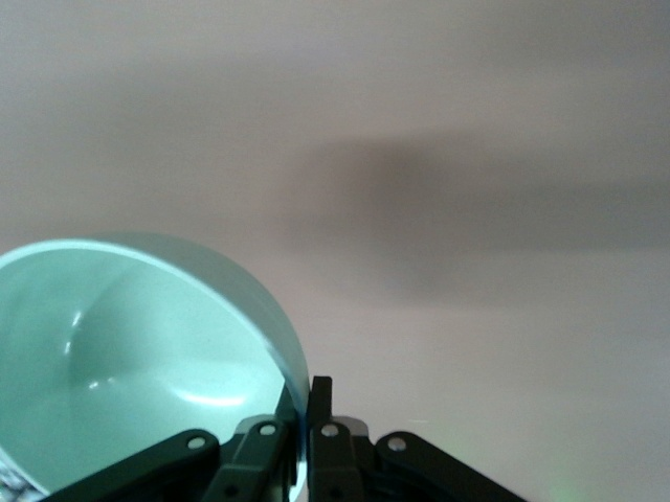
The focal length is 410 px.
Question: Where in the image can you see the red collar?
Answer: not in this picture

